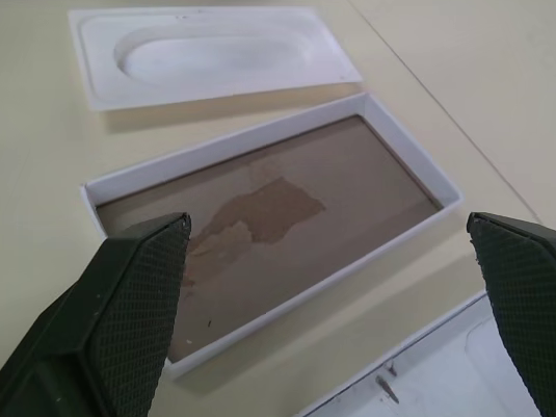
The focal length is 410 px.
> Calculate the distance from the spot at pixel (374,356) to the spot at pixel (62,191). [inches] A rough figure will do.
7 inches
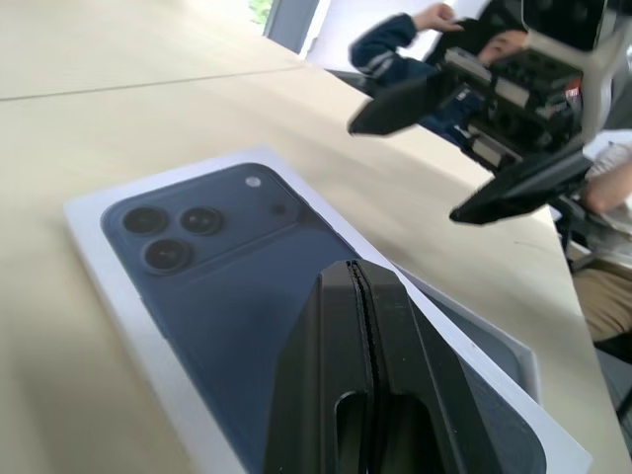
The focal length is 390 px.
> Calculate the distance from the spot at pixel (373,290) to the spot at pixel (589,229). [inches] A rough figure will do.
47 inches
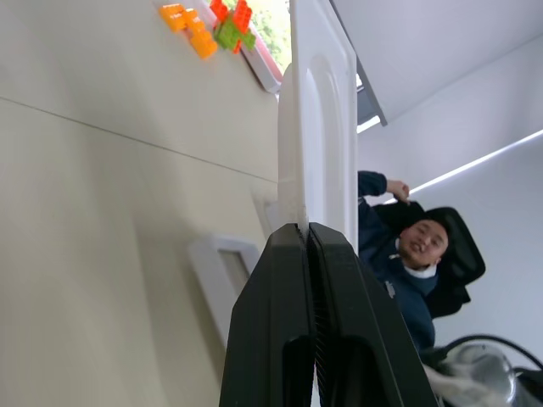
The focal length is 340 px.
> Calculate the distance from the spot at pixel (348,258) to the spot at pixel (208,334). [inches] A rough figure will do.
8 inches
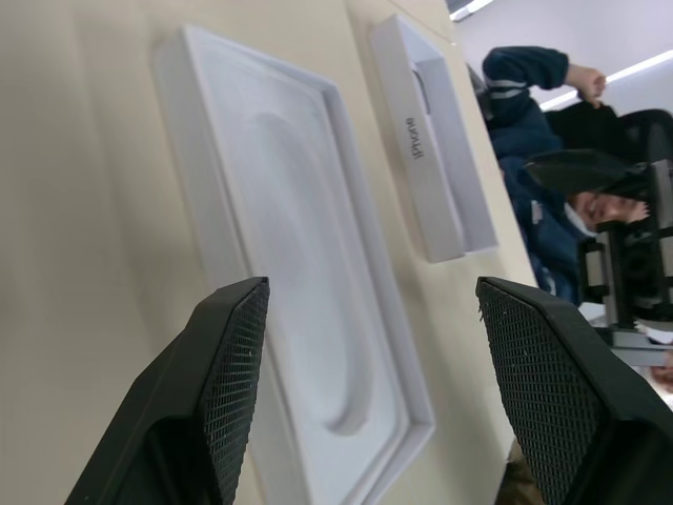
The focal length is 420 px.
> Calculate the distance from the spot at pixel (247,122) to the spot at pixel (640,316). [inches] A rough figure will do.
8 inches
